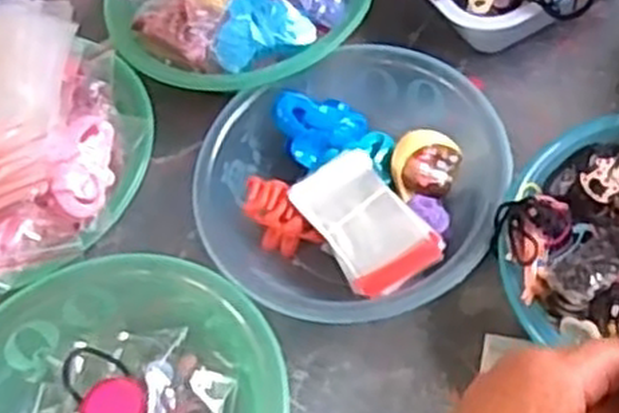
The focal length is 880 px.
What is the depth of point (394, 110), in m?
0.66
